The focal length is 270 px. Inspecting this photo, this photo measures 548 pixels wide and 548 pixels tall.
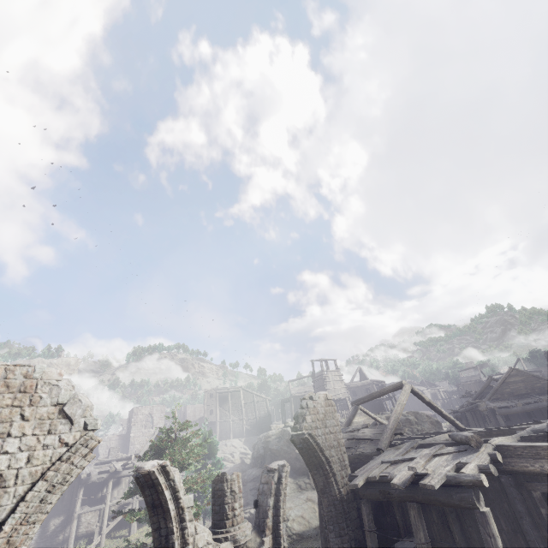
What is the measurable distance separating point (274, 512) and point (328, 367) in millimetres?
36561

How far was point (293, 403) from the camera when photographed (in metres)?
47.6

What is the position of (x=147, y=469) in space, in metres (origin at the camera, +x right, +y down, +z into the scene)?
(-3.39, 5.25, 7.35)

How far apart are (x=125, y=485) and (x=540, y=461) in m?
34.4

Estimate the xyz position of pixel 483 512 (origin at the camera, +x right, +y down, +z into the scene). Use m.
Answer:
(6.06, 6.90, 7.93)

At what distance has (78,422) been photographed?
6770 millimetres

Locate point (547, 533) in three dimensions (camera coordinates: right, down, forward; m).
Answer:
(8.26, 7.82, 8.27)

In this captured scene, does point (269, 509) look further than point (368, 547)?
No

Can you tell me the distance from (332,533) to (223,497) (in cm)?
593

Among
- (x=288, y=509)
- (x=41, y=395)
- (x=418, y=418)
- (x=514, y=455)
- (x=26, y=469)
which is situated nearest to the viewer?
(x=26, y=469)

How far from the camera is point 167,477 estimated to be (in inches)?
290

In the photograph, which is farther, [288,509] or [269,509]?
[288,509]

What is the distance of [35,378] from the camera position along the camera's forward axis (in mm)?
6605

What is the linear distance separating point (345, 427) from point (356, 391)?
32.2 metres

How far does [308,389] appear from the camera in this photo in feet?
161

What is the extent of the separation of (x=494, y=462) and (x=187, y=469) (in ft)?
45.3

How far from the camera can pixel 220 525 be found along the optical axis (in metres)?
8.12

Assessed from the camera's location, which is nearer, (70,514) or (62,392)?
(62,392)

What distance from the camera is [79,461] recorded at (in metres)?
6.41

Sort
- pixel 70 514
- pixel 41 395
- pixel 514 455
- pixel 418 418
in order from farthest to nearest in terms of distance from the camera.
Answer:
pixel 418 418
pixel 70 514
pixel 514 455
pixel 41 395

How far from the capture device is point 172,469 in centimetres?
765

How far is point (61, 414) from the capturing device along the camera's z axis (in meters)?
6.62

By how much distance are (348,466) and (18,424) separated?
13.1 m
